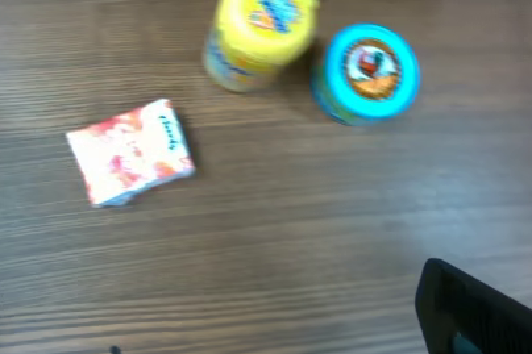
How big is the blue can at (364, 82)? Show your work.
Actual size ≈ 7.8 cm
Opposite edges: (341, 121), (395, 33)
Size in pixels = √((395 - 341)² + (121 - 33)²) = 103 px
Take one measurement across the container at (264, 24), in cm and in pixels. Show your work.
Actual size ≈ 5.7 cm
Opposite edges: (215, 19), (305, 47)
Size in pixels = √((305 - 215)² + (47 - 19)²) = 94 px
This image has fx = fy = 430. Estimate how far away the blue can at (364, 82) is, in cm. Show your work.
Depth = focal length · actual size / size in pixels = 430 · 7.8 / 103 = 32.6 cm
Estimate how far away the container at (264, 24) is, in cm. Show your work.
Depth = focal length · actual size / size in pixels = 430 · 5.7 / 94 = 26.1 cm
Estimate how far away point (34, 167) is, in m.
0.303
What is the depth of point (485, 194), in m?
0.350
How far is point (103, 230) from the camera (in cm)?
30.2
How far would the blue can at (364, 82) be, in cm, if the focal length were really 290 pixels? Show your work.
Depth = focal length · actual size / size in pixels = 290 · 7.8 / 103 = 22.0 cm
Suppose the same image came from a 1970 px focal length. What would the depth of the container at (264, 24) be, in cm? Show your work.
Depth = focal length · actual size / size in pixels = 1970 · 5.7 / 94 = 119.5 cm
